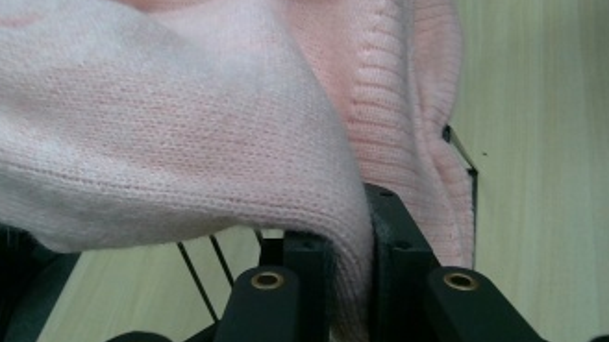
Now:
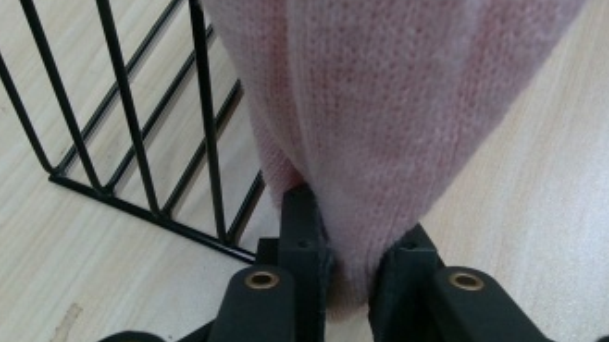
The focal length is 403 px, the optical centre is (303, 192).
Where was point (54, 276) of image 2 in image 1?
out of view
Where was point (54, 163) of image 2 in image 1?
out of view
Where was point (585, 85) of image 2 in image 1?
[553, 257]
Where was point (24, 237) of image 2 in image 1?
out of view
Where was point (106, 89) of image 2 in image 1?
hidden
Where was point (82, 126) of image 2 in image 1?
hidden
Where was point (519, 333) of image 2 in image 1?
on the gripper
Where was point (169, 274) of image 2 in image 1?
out of view
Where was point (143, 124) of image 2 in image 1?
hidden
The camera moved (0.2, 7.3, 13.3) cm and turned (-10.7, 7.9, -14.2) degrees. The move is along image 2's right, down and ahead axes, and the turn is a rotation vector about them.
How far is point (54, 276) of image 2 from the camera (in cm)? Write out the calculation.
Match in image 1: out of view, so can't triangulate
Depth by eye ≈ 17.4 cm
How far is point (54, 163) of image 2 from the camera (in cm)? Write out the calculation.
Match in image 1: out of view, so can't triangulate
Depth by eye ≈ 19.7 cm
